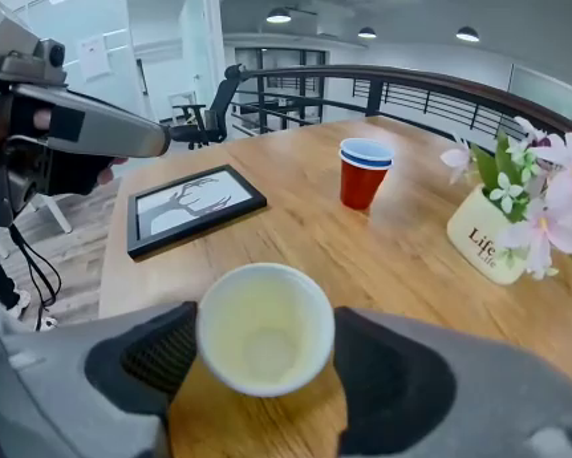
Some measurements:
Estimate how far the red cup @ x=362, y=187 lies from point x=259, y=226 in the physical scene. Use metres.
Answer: 0.15 metres
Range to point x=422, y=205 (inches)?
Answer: 12 inches
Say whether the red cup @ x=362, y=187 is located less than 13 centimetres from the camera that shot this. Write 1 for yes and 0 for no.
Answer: 0
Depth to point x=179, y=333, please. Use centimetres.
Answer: 7 centimetres
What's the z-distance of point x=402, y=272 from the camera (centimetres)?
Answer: 22 centimetres
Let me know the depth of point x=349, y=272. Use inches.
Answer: 9 inches
